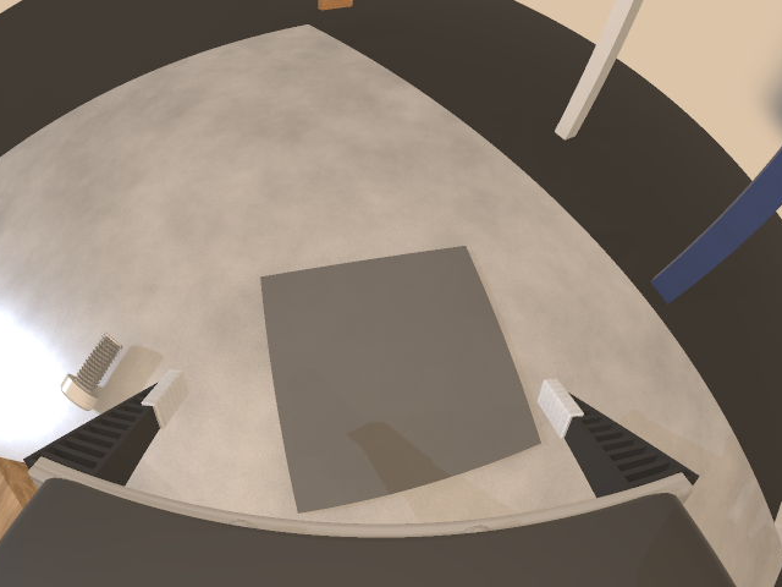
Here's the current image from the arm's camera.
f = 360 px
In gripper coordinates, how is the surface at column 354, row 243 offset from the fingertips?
Head 0.5 cm to the left, 2.3 cm up and 9.5 cm forward.
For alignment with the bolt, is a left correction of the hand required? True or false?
True.
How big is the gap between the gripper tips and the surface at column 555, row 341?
Around 11.5 cm, I'd say.
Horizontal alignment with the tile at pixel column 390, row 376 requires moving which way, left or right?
Right.
